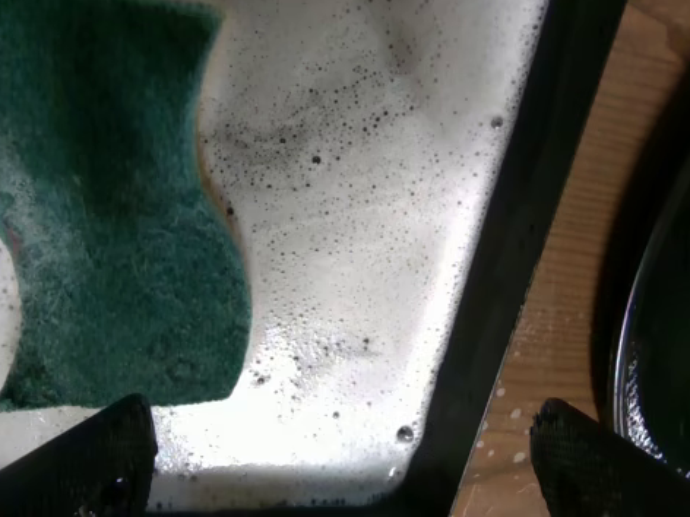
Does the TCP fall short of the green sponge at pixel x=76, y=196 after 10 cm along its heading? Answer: No
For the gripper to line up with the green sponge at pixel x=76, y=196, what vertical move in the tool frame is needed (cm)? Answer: Up by 2.8 cm
